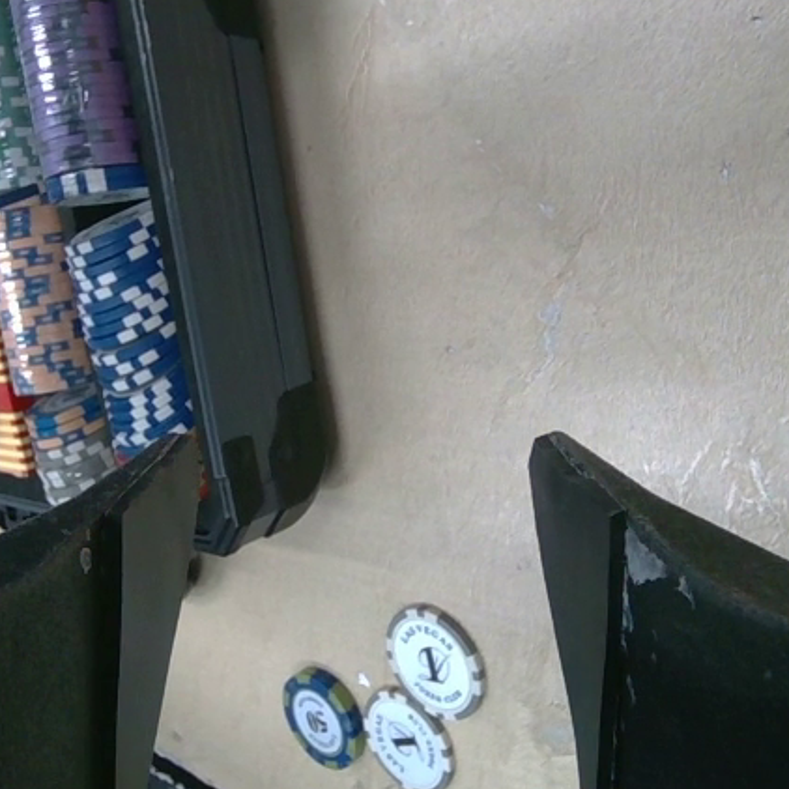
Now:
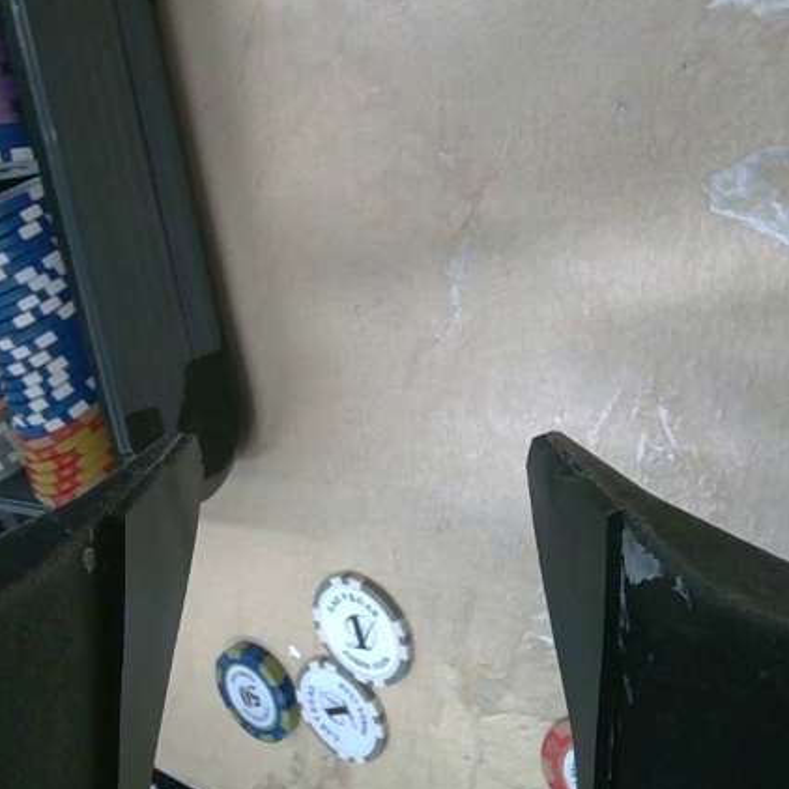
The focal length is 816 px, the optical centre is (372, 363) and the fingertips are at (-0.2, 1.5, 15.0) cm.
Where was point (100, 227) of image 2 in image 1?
[206, 262]
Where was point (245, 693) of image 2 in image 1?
[312, 719]
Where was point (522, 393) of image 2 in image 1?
[611, 439]
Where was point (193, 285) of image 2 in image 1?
[288, 317]
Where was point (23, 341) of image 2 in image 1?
[127, 357]
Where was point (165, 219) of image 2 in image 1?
[265, 254]
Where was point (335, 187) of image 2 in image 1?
[433, 232]
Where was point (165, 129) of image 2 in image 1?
[269, 170]
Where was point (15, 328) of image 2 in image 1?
[119, 343]
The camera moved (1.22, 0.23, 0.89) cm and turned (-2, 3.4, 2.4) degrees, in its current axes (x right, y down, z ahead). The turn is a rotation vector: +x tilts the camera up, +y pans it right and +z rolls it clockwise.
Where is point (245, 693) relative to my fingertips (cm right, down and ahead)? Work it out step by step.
In image 1: (312, 719)
Lens distortion: small
Corrected for the turn = (312, 719) rotated by (2, -3.4, -2.4) degrees = (279, 691)
Shift in x = 279 - 245 = 34 px
Pixels from centre = 279 - 372 = -93 px
Depth = (focal length · move right - pixels from centre · move ahead) / shift = (816 · 1.22 - (-93) · 0.89) / 34 = (995.52 - (-82.77)) / 34 = 1078.29 / 34 = 31.7 cm
Right of the camera = (x - centre x) · depth / focal length = (245 - 372) · 31.7 / 816 = -4.9 cm
Down from the camera = (y - centre y) · depth / focal length = (693 - 363) · 31.7 / 816 = 12.8 cm
Offset = (right, down, depth) - fingertips = (-4.9, 12.8, 31.7) - (-0.2, 1.5, 15.0) = (-4.7, 11.3, 16.7) cm
Would closing now pinch that exact spot? no
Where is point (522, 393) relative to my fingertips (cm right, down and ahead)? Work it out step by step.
In image 1: (611, 439)
Lens distortion: small
Corrected for the turn = (611, 439) rotated by (2, -3.4, -2.4) degrees = (561, 401)
Shift in x = 561 - 522 = 39 px
Pixels from centre = 561 - 372 = 189 px
Depth = (focal length · move right - pixels from centre · move ahead) / shift = (816 · 1.22 - 189 · 0.89) / 39 = (995.52 - 168.21) / 39 = 827.31 / 39 = 21.2 cm
Right of the camera = (x - centre x) · depth / focal length = (522 - 372) · 21.2 / 816 = 3.9 cm
Down from the camera = (y - centre y) · depth / focal length = (393 - 363) · 21.2 / 816 = 0.8 cm
Offset = (right, down, depth) - fingertips = (3.9, 0.8, 21.2) - (-0.2, 1.5, 15.0) = (4.1, -0.7, 6.2) cm
Would closing now pinch that exact spot? no
